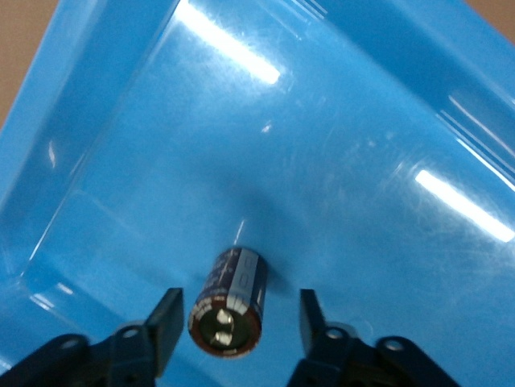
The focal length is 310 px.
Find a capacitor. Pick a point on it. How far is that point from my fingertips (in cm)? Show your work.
Where the fingertips would meet: at (240, 315), depth: about 16.4 cm
Capacitor: at (229, 302), depth: about 12.6 cm
Ahead = object depth - fingertip depth = 12.6 - 16.4 = -3.8 cm
Right of the fingertips: about -0.2 cm
Down from the fingertips: about -2.0 cm
Total distance = sqrt(ahead^2 + right^2 + down^2) = sqrt((-3.8)^2 + (-0.2)^2 + (-2.0)^2) = 4.3 cm
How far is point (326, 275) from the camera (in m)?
0.167
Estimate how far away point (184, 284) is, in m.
0.175
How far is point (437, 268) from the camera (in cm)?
16.1
